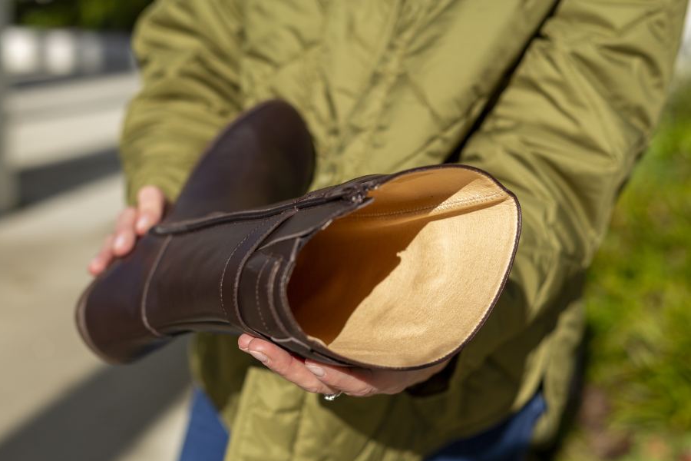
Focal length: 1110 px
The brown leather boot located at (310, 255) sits 64.8 centimetres from the camera.
